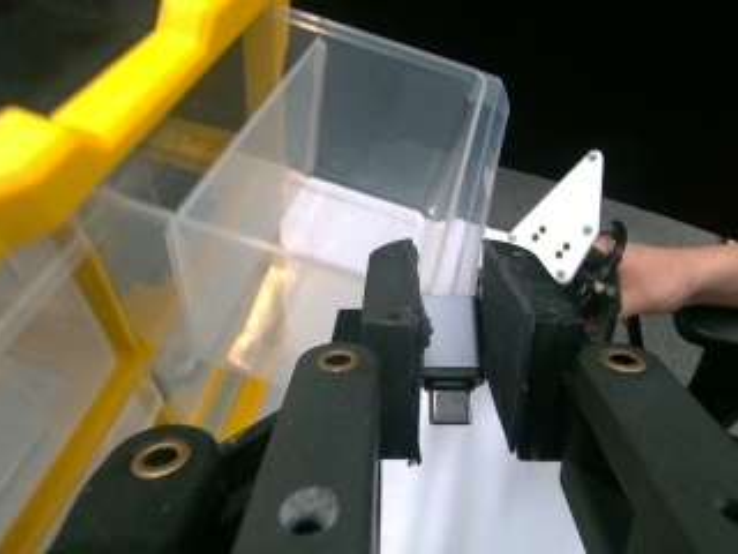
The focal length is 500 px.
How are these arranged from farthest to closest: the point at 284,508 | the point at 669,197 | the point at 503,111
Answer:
the point at 669,197
the point at 503,111
the point at 284,508

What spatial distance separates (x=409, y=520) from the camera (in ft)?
1.198

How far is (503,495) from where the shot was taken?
0.383 metres

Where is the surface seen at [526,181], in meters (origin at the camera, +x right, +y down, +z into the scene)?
(0.474, -0.286, 1.474)

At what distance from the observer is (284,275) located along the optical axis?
14.0 centimetres

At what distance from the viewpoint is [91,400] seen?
0.579ft

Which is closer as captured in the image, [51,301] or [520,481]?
[51,301]

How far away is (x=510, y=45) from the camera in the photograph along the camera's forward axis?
118.3cm

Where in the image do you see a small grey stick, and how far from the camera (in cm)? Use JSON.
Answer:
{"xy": [450, 358], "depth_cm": 9.7}

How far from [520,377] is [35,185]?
0.347ft

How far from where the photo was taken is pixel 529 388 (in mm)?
80

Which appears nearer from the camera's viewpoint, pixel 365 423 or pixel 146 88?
pixel 365 423

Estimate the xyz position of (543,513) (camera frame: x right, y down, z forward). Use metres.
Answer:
(0.134, 0.182, 0.377)

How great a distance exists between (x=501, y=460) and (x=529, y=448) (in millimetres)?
347

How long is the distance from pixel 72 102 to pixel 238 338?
84 millimetres

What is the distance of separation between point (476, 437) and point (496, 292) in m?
0.346

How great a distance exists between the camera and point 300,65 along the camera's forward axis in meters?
0.190

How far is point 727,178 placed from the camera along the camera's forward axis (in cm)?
125.6
